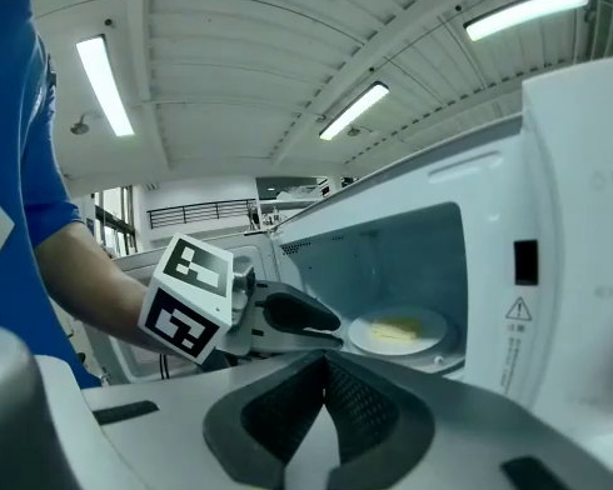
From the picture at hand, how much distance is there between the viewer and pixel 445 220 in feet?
0.967

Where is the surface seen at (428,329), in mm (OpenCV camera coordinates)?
(183, 125, 234)

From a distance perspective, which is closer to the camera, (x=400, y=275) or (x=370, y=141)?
(x=400, y=275)

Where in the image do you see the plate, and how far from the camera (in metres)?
(433, 323), 0.248 metres

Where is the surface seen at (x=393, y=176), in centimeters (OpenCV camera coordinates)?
(5.7, -4.6, 11.5)

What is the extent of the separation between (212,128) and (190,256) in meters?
2.998

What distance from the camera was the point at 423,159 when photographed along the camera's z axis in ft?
0.310

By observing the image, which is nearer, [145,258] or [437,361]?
[437,361]

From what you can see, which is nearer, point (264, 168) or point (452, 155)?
point (452, 155)

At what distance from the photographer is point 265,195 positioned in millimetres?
3918

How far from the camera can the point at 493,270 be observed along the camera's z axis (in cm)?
6.9

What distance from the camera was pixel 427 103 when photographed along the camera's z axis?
2145 mm

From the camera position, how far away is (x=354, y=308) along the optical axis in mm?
389

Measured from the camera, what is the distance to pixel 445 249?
0.991ft

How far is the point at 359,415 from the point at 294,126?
3222 millimetres

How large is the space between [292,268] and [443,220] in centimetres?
29.2

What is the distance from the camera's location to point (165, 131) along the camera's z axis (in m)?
2.066

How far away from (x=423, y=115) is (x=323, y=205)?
3.632m
